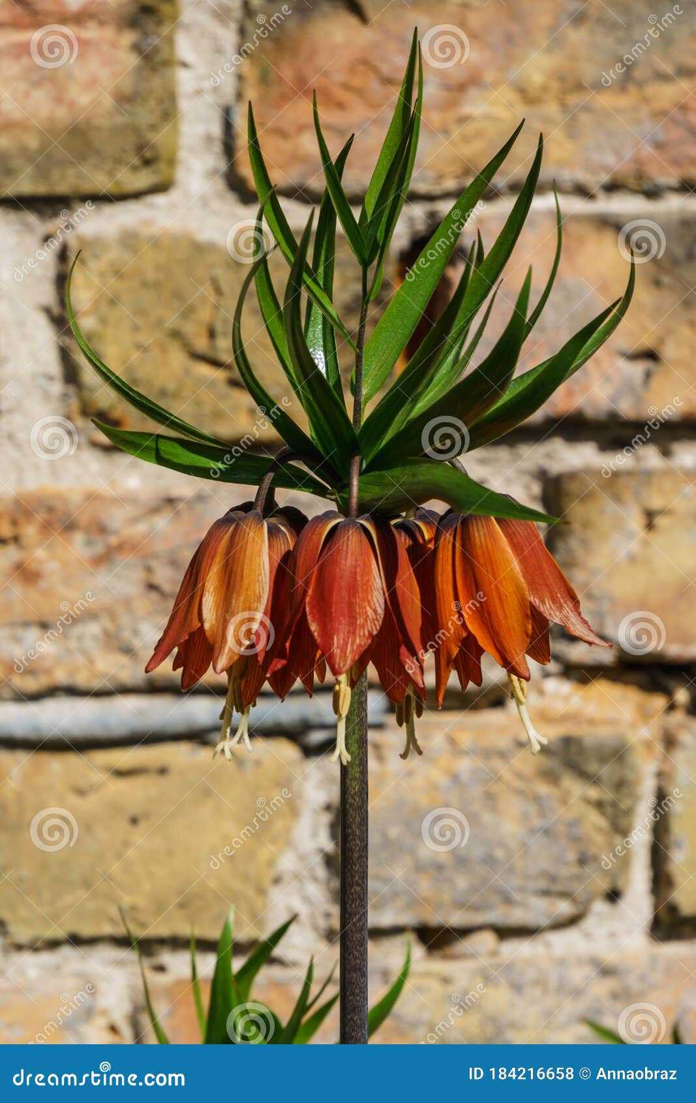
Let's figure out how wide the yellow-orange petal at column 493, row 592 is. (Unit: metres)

0.023 meters

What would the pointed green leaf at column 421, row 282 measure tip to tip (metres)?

0.115 meters

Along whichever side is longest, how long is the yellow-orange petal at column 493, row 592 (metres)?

0.057 meters

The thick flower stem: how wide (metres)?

0.008 meters

